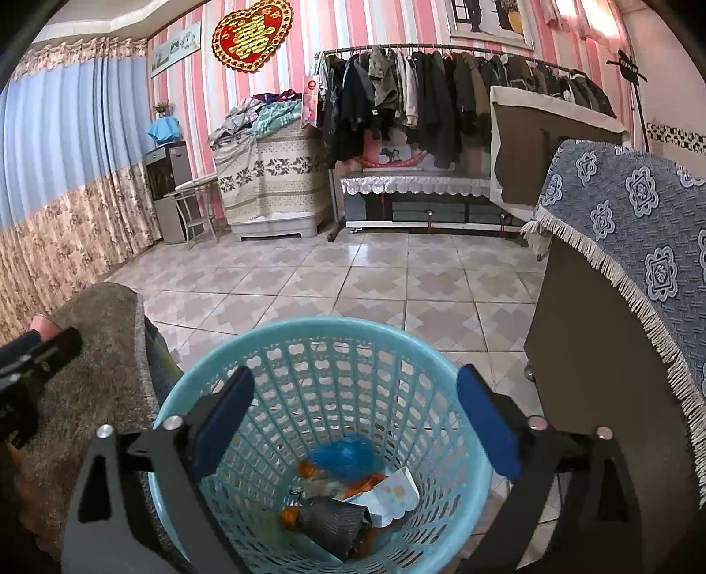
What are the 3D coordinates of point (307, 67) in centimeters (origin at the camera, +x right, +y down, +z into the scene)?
(-36.5, -176.6, 160.8)

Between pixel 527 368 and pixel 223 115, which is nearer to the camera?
pixel 527 368

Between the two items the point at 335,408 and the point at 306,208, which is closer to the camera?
the point at 335,408

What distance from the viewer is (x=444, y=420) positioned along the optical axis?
0.650 ft

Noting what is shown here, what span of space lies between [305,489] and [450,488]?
230 millimetres

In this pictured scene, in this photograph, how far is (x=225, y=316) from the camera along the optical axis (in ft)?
3.807

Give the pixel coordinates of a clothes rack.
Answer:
[415,45]

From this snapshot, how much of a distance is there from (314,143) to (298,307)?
1.158m

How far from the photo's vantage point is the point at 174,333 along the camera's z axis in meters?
1.076

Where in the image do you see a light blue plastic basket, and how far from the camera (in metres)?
(208, 375), 0.217 metres

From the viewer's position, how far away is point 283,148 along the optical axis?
62.45 inches

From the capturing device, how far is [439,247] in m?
1.596

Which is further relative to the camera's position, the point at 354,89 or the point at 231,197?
the point at 231,197

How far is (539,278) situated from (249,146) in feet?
6.468

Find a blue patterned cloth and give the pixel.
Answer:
(627, 220)

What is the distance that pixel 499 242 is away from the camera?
1622 mm

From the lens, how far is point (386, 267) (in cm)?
143.1

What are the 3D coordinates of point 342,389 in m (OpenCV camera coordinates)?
(-0.012, 0.113, 0.295)

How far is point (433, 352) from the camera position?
0.694ft

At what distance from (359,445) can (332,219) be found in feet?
6.189
